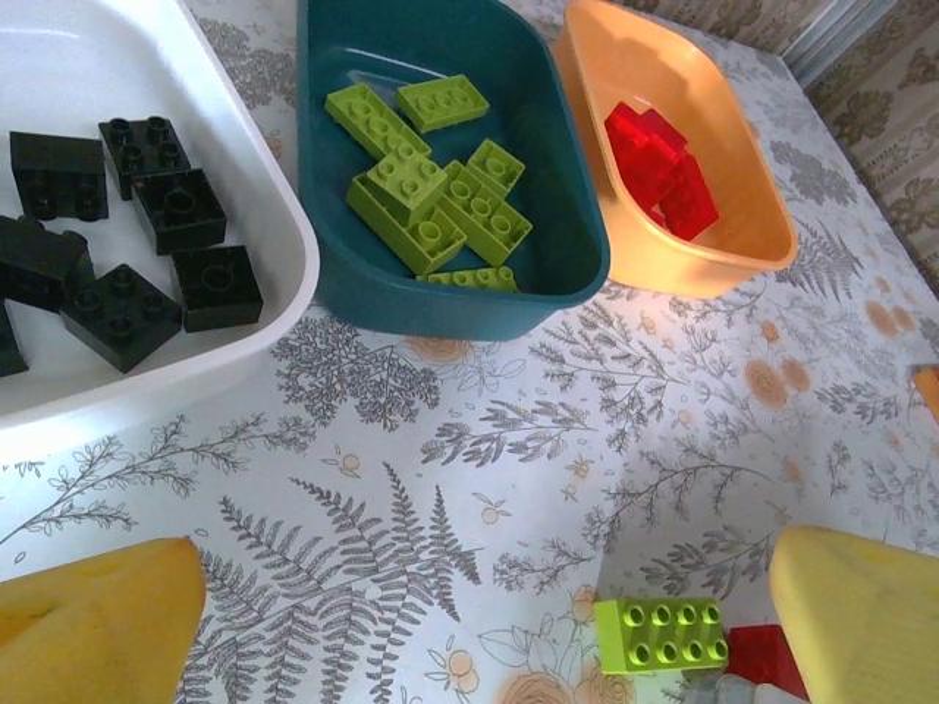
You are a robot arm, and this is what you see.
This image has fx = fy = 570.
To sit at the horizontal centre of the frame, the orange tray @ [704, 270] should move left.
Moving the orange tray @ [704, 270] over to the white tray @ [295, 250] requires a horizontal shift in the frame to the left.
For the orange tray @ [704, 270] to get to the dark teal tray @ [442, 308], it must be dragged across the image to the left.
